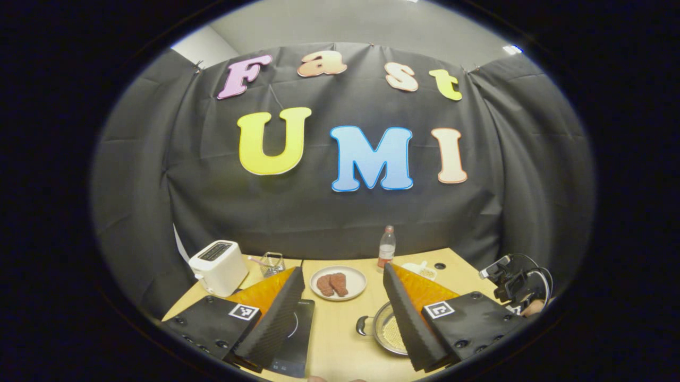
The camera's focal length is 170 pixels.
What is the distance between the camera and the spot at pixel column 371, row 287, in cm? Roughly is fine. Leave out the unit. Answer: 51
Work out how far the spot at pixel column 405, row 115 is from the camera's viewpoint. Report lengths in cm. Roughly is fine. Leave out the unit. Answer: 63
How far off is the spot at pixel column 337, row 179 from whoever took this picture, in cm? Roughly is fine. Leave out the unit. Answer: 64
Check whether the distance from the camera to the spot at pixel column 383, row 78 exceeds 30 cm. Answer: yep
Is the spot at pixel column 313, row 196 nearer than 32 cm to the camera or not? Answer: nope
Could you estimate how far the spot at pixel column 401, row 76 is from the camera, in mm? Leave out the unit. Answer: 638
